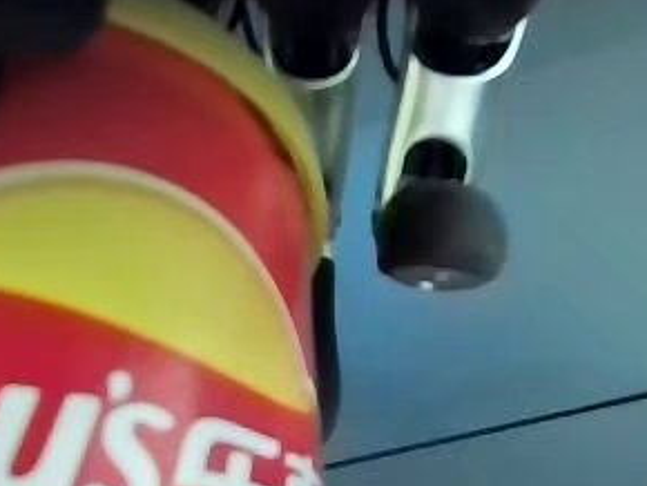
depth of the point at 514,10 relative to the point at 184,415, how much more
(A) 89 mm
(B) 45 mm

B

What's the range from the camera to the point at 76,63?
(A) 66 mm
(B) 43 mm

A

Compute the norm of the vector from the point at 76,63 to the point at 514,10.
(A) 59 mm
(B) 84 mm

A

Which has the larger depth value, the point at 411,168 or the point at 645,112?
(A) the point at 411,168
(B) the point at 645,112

B

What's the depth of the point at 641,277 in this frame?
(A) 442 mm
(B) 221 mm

B

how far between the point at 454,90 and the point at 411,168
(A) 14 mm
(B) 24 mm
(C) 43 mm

A

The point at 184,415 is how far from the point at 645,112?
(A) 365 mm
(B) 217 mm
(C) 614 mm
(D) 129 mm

B

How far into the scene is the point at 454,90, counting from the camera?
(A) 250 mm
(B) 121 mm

B

